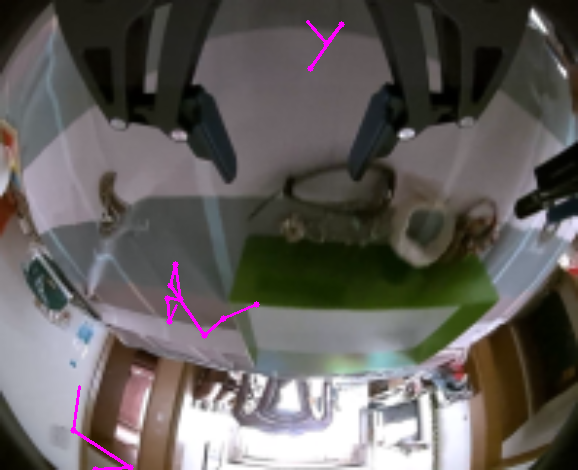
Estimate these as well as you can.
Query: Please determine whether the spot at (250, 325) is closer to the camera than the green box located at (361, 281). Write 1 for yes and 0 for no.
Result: 0
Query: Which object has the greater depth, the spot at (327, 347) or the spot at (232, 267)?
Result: The spot at (327, 347)
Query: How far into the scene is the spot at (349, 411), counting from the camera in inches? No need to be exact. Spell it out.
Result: One hundred fifty-eight inches
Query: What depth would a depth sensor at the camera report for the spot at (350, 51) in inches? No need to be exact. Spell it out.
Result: Four inches
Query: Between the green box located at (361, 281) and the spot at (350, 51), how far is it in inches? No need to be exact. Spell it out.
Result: Seven inches
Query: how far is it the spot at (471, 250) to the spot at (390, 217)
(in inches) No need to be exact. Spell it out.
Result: Five inches
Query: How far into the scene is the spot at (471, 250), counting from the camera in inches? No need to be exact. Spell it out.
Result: Eight inches
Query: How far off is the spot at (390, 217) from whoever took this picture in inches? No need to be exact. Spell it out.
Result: Seven inches
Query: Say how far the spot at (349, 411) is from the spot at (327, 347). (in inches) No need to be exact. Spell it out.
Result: Two hundred twenty-five inches
